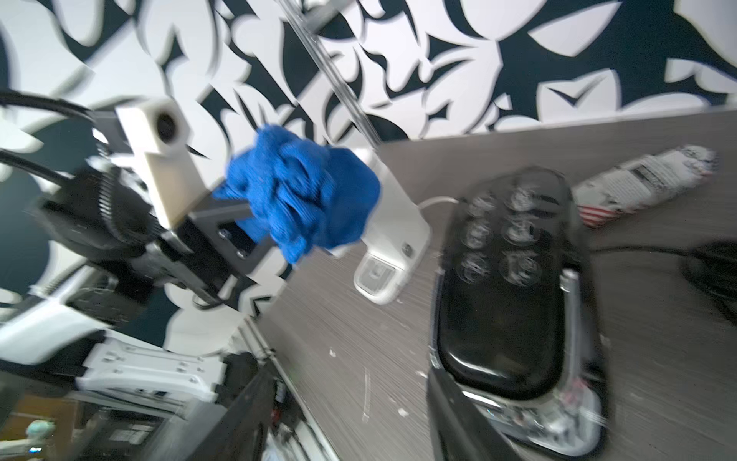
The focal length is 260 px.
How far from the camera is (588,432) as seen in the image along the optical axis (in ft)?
0.92

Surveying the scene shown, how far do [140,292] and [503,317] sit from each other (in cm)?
33.5

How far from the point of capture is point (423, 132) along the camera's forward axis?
0.82 metres

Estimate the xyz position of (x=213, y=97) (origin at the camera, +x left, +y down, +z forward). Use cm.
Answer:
(37.1, -32.8, 67.1)

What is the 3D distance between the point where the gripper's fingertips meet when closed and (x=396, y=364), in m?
0.40

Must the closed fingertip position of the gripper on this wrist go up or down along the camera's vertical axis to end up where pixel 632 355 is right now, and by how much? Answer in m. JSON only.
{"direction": "down", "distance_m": 0.079}

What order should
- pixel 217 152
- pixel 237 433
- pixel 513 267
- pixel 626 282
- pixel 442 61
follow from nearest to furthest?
pixel 237 433, pixel 513 267, pixel 626 282, pixel 442 61, pixel 217 152

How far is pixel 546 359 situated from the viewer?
0.15 metres

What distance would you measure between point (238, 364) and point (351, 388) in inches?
8.73

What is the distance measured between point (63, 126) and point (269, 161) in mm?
665

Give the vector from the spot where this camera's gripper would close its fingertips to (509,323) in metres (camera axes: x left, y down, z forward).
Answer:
(-0.101, 0.005, 0.074)

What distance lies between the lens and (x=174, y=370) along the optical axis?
1.443ft

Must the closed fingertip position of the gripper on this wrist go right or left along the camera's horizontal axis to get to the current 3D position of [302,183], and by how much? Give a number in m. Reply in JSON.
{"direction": "left", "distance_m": 0.035}

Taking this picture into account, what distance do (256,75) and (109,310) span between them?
2.173 ft

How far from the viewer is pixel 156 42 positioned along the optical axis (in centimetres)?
58.7

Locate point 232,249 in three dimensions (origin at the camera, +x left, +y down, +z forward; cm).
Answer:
(9.6, 1.2, 20.0)

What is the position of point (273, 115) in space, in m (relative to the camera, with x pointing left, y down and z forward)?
(0.245, -0.326, 0.768)

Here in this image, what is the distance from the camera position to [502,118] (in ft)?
2.06

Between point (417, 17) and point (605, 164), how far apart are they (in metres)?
0.46

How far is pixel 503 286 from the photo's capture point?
0.18 metres

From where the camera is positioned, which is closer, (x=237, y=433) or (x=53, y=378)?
(x=237, y=433)

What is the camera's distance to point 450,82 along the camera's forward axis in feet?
2.10

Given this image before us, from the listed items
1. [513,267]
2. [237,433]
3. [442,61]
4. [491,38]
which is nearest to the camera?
[237,433]

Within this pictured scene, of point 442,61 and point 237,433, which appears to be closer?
point 237,433

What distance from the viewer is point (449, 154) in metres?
0.68

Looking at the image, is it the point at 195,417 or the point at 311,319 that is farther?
the point at 311,319

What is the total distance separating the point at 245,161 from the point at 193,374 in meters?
0.45
